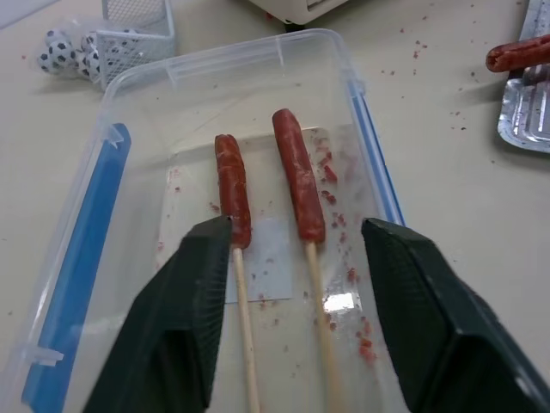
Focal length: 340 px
closer to viewer the surface at (281, 305) vs the surface at (412, 45): surface at (281, 305)
camera-to-surface at (235, 323) distance (m): 0.163
the wooden skewer seen at (248, 345) range from camera (m): 0.155
the surface at (448, 295) range from camera (m): 0.062
front-most of the surface at (478, 78), the surface at (521, 155): surface at (521, 155)
viewer distance to the surface at (343, 159) (m): 0.211
true distance the wooden skewer seen at (248, 345) to the surface at (478, 78) (m): 0.223
